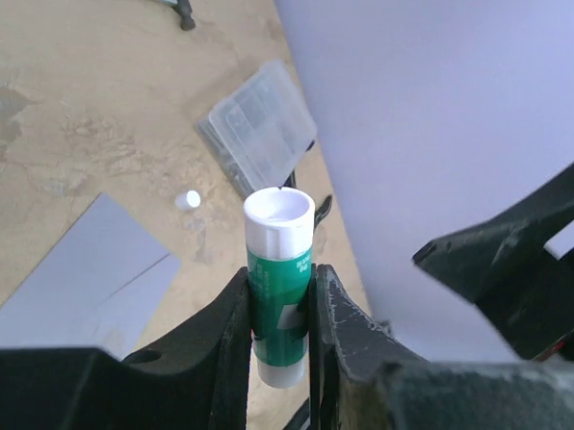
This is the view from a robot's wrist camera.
**If I'm looking through this camera, how far away is the small white cap located at 187,201 in mm? No need to be exact.**
around 451 mm

**width of the glue stick located at 278,208 in mm? No need to be exact.**
around 16 mm

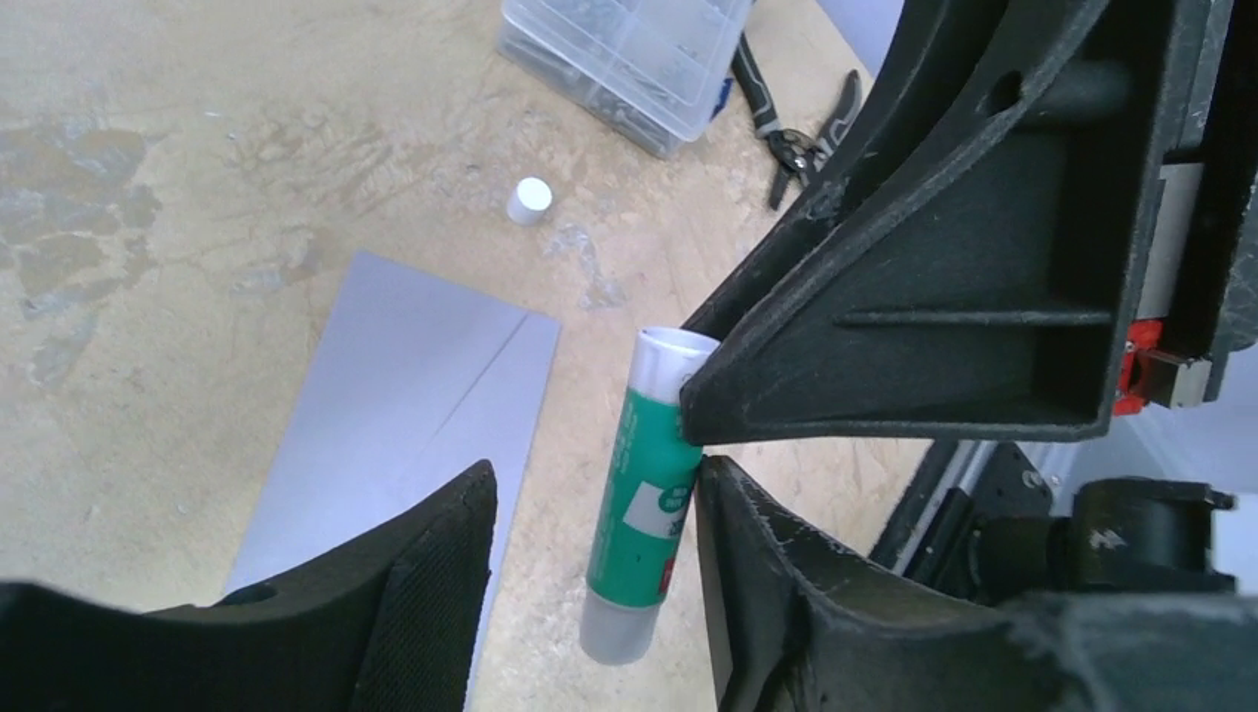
**If I'm looking through this camera, how far away is the green label located at 653,456 in mm? No need to be exact.**
around 129 mm

**width of the green label located at 653,456 in mm? No need to be exact.**
around 18 mm

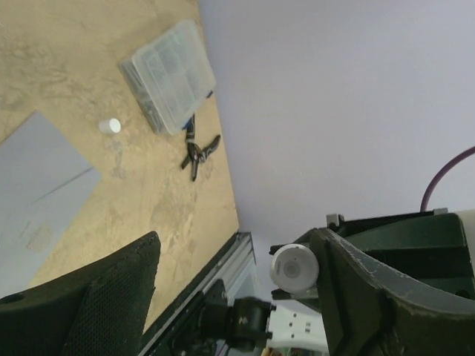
**If I'm looking through this camera, how far away is the small white cap located at 293,263 in mm? No need to be exact.**
around 134 mm

**width of the small white cap located at 293,263 in mm? No need to be exact.**
around 20 mm

